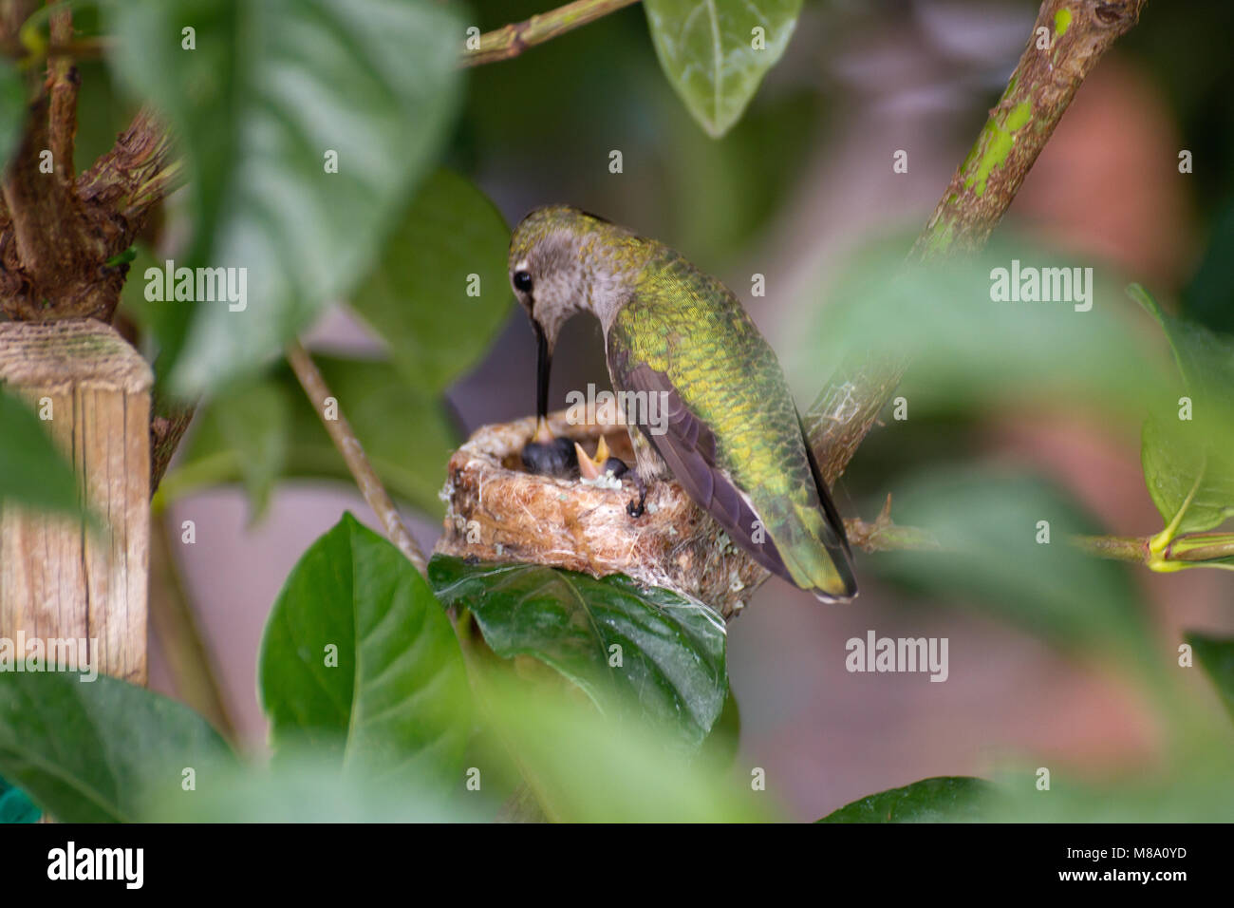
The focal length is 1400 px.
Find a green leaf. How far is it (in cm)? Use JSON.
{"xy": [316, 798], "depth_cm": 23.2}
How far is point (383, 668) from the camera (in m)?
0.319
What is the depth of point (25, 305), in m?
0.328
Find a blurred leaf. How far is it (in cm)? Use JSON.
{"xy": [976, 333], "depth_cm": 20.4}
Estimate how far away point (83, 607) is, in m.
0.300
